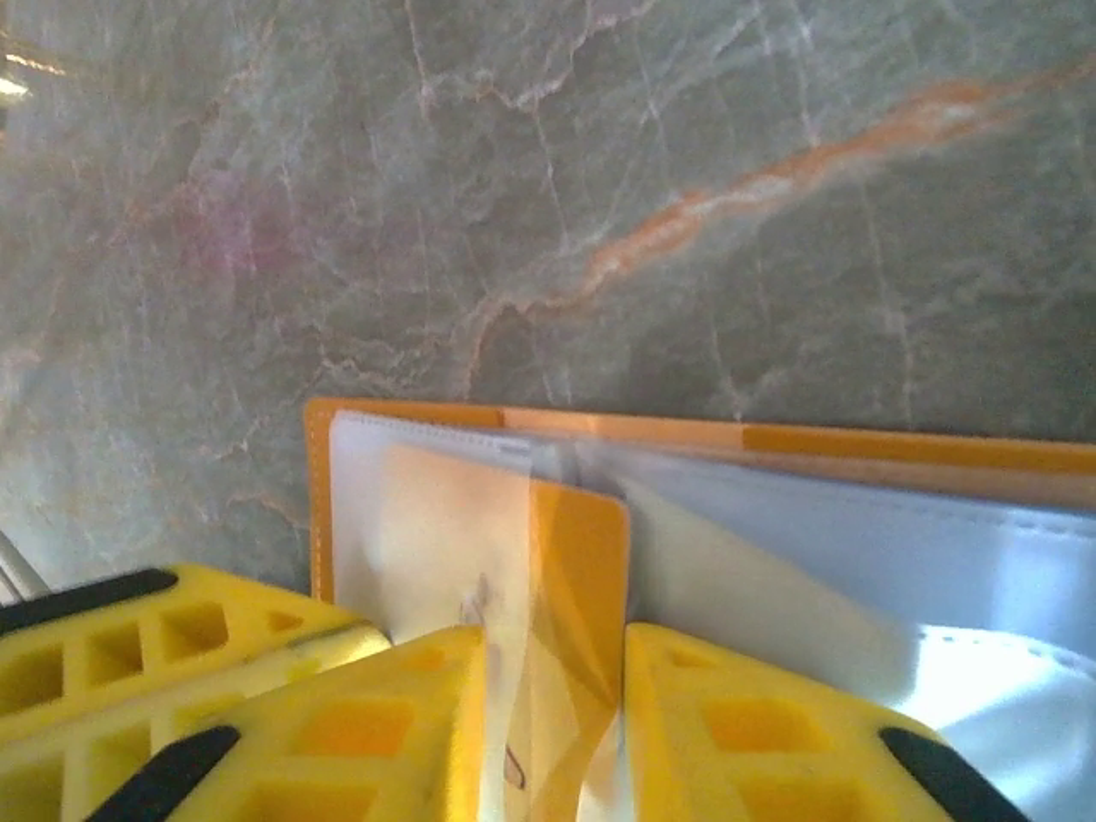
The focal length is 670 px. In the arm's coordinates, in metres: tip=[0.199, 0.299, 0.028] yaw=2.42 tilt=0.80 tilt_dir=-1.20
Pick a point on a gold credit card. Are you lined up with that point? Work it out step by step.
Gold credit card: at (579, 583)
Where the gripper would land if lowered straight down: (572, 649)
Gap right in the picture: about 0.001 m
Gap up in the picture: about 0.010 m
Picture right, in the arm's axes = (cos(yaw), sin(yaw)) = (cos(2.42), sin(2.42)) = (-0.751, 0.661)
Picture up, in the arm's axes = (-sin(yaw), cos(yaw)) = (-0.661, -0.751)
Move = gap right * picture right + gap up * picture up = 0.001 * (-0.751, 0.661) + 0.010 * (-0.661, -0.751) = (-0.007, -0.007) m
Goal = tip + move = (0.199, 0.299) + (-0.007, -0.007) = (0.192, 0.292) m
Distance to move = sqrt((-0.007)^2 + (-0.007)^2) = 0.010 m
Lined up (within 0.02 m)? 0.010 < 0.02, so yes
